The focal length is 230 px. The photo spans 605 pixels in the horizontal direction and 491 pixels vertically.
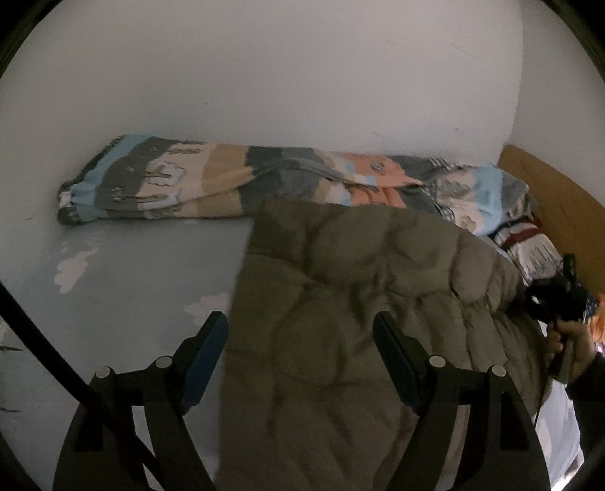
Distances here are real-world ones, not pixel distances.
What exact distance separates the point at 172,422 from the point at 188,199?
1.732 ft

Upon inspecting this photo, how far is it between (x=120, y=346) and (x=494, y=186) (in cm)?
104.5

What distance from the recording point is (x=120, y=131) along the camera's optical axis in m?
0.722

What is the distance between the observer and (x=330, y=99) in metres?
0.779

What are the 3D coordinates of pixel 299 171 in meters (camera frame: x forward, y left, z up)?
(0.529, 0.004, 0.191)

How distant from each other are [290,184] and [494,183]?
2.265 feet

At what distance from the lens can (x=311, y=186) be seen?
52.9cm

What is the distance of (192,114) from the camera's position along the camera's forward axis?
0.763 meters

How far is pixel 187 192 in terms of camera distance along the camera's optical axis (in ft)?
1.596

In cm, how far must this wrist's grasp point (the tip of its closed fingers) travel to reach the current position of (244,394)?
12.1

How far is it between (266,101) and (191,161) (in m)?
0.439

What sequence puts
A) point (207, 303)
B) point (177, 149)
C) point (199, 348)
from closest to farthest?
point (199, 348) < point (207, 303) < point (177, 149)

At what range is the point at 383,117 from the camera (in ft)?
2.706

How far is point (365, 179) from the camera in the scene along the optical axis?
1.926 ft

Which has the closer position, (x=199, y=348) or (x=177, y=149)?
(x=199, y=348)

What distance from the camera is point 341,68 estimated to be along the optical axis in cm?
69.5

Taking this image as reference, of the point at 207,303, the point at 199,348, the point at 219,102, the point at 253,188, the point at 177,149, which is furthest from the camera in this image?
the point at 219,102

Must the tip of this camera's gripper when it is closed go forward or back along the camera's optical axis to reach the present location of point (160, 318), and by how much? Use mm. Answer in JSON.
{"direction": "forward", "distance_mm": 177}

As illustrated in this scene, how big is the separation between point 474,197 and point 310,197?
54.4 cm

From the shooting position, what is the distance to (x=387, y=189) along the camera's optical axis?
593 millimetres

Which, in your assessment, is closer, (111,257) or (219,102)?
(111,257)

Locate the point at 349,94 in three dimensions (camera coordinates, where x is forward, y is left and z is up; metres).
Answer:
(0.765, -0.194, 0.636)

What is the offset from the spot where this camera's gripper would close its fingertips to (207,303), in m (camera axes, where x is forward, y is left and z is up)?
(0.217, 0.151, -0.047)

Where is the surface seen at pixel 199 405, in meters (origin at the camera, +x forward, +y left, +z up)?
(0.218, 0.124, -0.186)

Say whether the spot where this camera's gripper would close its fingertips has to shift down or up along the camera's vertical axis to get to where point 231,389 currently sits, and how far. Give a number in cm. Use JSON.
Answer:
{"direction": "down", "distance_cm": 9.3}

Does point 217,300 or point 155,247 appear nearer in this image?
point 217,300

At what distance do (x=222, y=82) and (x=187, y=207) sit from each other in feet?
1.979
